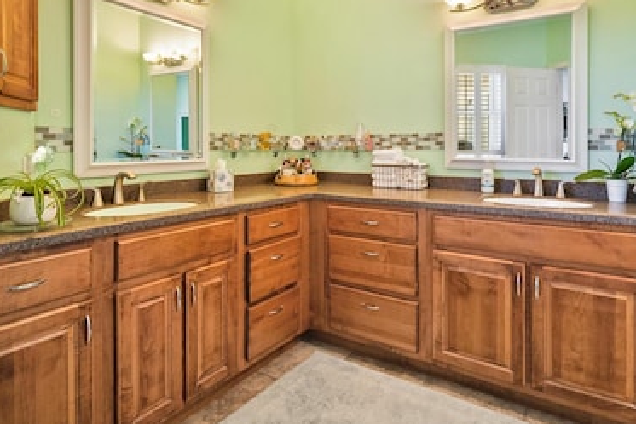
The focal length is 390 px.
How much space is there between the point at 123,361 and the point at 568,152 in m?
2.43

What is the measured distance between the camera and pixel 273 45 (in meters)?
2.95

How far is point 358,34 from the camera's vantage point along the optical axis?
2.78 meters

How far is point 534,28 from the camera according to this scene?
216cm

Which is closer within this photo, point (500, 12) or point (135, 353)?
point (135, 353)

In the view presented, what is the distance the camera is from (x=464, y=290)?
1.98m

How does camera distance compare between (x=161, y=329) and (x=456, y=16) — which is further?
(x=456, y=16)

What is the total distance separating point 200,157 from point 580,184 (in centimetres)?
230

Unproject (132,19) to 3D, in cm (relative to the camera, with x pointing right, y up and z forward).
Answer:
(-103, 109, 206)

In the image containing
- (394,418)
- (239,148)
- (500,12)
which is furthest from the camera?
(239,148)

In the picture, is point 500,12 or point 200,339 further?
point 500,12

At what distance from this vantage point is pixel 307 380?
2.20 meters

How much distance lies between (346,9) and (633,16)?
72.2 inches

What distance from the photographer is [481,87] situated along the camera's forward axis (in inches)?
93.6

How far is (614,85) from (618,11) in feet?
1.36

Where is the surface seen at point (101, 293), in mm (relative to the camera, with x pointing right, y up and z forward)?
(-776, -273, 1495)

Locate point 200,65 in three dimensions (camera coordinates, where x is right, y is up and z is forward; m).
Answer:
(-0.76, 0.98, 2.43)

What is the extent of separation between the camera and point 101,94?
198 cm

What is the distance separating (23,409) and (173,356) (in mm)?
516

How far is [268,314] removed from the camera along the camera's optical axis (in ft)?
7.38

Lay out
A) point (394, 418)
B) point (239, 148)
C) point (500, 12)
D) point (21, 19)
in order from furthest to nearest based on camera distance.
point (239, 148)
point (500, 12)
point (394, 418)
point (21, 19)

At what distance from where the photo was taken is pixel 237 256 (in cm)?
203

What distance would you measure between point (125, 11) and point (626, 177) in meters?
2.79
